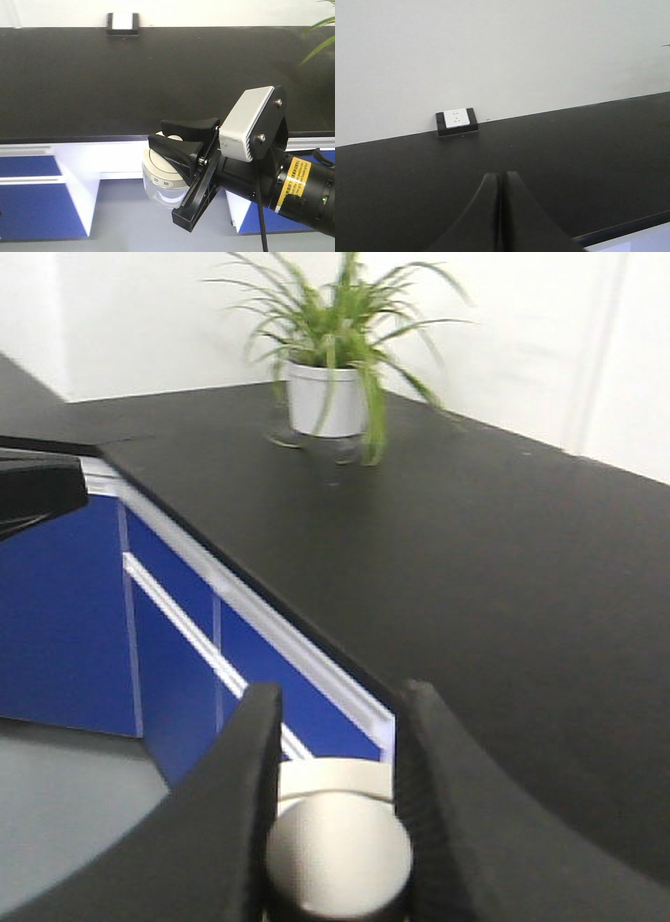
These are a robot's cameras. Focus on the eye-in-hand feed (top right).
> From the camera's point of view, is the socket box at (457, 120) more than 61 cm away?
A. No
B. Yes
B.
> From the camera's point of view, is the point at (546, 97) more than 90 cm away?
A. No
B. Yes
B.
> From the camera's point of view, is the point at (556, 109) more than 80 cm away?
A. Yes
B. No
A.
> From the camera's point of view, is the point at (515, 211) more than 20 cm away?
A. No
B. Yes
A.
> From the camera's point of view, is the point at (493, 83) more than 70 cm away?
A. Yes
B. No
A.
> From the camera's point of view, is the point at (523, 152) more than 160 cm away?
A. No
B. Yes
A.
